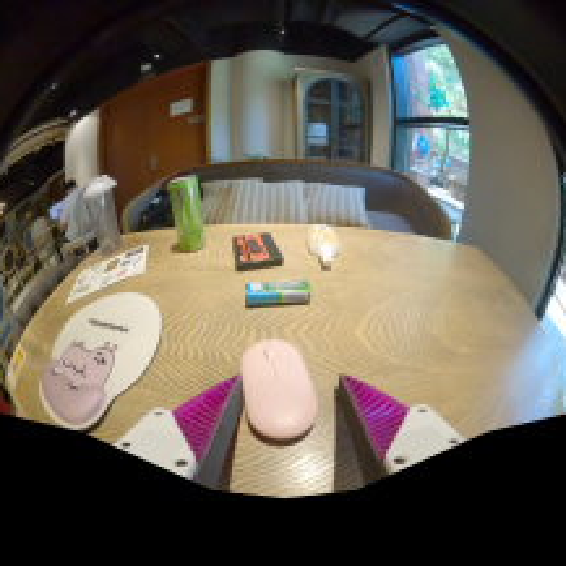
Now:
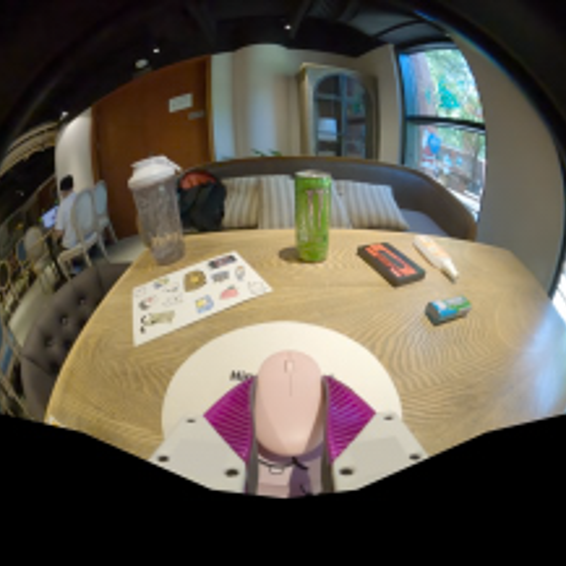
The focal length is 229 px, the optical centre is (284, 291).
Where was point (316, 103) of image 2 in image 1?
[307, 107]
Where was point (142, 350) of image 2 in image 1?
[66, 306]
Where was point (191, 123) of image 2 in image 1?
[190, 127]
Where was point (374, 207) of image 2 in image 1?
[335, 208]
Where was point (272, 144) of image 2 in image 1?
[265, 148]
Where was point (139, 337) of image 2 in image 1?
[68, 299]
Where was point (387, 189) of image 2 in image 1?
[358, 190]
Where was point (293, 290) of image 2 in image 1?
[156, 272]
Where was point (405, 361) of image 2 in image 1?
[185, 331]
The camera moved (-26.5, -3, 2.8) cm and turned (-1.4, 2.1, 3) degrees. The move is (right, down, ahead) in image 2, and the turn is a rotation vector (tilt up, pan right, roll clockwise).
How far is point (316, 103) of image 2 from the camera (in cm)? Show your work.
In image 1: (307, 107)
Lens distortion: too large to triangulate
Depth ≈ 177.6 cm
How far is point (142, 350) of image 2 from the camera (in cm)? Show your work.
In image 1: (66, 306)
Lens distortion: too large to triangulate
Depth ≈ 24.8 cm
